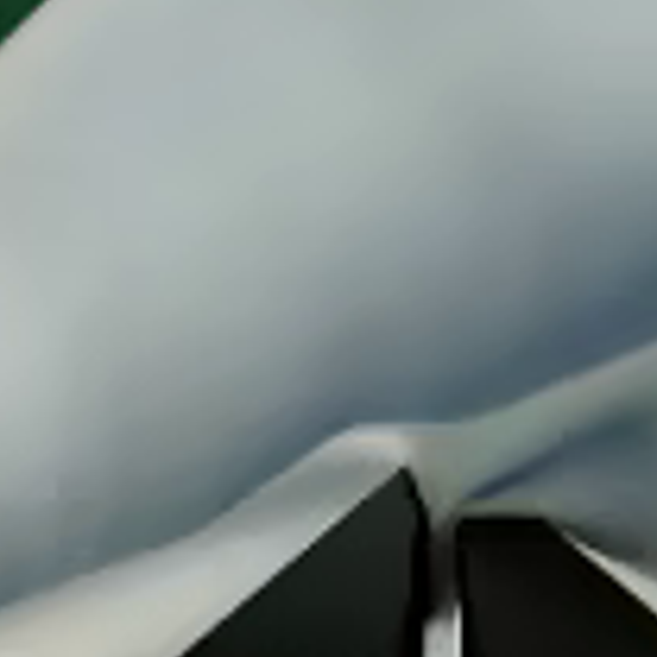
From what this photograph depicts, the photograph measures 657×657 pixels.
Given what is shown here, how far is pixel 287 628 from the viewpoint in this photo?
0.146 meters

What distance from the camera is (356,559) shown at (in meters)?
0.163

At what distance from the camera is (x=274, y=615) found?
0.149 metres

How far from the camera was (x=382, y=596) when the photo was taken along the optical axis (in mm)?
154
